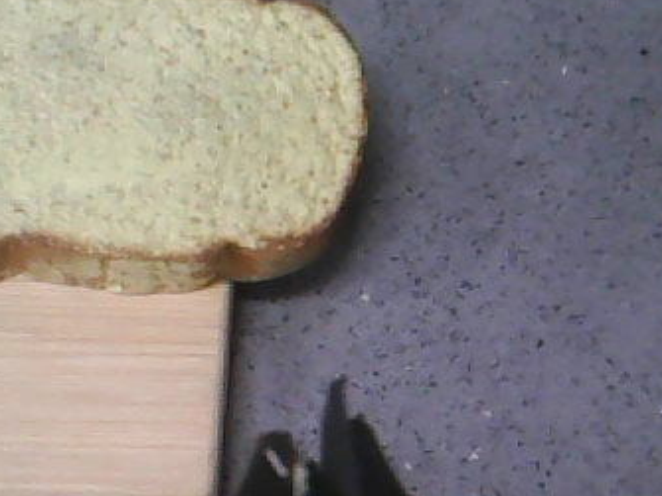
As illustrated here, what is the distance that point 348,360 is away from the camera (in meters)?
0.290

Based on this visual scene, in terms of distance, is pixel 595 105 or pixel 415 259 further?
pixel 595 105

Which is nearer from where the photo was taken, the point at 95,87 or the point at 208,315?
the point at 208,315

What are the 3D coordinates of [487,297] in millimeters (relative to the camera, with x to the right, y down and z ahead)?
(48, 15, 304)

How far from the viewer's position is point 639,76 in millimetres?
357

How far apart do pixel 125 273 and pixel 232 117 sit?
6.0 centimetres

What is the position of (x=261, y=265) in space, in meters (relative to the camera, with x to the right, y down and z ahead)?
(-0.020, 0.005, 0.276)

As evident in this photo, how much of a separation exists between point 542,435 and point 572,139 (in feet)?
0.365

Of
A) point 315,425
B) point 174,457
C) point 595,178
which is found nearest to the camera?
point 174,457

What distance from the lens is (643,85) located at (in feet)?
1.162

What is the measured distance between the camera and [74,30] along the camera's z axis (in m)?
0.316

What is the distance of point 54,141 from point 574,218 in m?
0.167

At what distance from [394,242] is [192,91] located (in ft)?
0.262

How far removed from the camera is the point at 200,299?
28.2 cm

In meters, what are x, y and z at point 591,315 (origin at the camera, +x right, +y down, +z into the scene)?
(0.080, 0.021, 0.301)

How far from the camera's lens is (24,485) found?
25.0 centimetres

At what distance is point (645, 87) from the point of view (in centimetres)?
35.4

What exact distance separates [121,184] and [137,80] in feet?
0.133

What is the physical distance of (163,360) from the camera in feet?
0.888

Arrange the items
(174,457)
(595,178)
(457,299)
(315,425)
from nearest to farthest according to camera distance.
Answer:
(174,457), (315,425), (457,299), (595,178)

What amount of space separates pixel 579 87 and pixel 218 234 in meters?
0.154

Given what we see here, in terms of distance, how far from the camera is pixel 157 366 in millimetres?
269

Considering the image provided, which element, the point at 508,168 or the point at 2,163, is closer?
the point at 2,163
